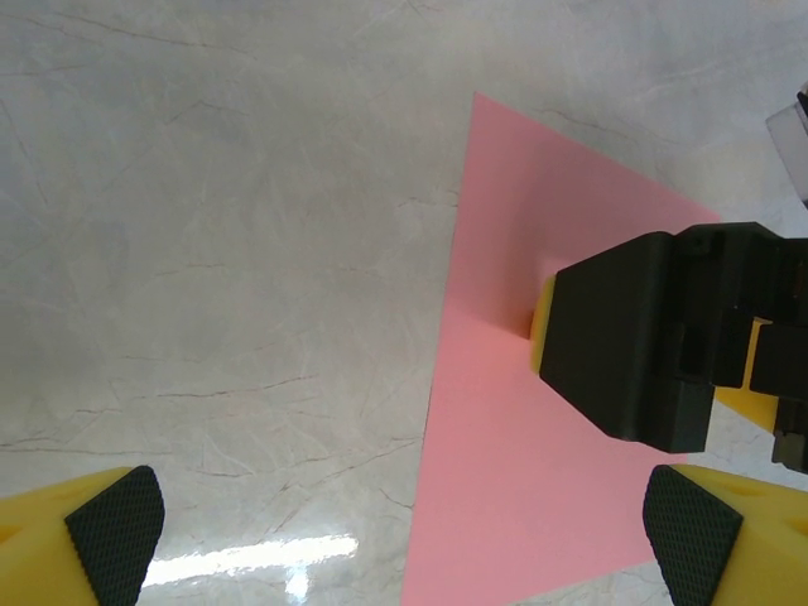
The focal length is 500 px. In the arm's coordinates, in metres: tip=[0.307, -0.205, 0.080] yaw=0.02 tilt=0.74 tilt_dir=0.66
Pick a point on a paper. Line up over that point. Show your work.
Paper: at (530, 467)
Going straight down, the gripper lands at: (272, 420)
Error right in the image ≈ 0.112 m
Error up in the image ≈ -0.038 m
Image right, in the arm's axes = (cos(yaw), sin(yaw)) = (cos(0.02), sin(0.02)) = (1.000, 0.020)
Image up, in the arm's axes = (-sin(yaw), cos(yaw)) = (-0.020, 1.000)
Move = error right * image right + error up * image up = 0.112 * (1.000, 0.020) + (-0.038) * (-0.020, 1.000) = (0.113, -0.036) m
Goal = tip + move = (0.307, -0.205) + (0.113, -0.036) = (0.420, -0.241) m
Distance to move = sqrt(0.113^2 + (-0.036)^2) = 0.119 m
Already lined up (within 0.02 m)? 0.119 >= 0.02, so no
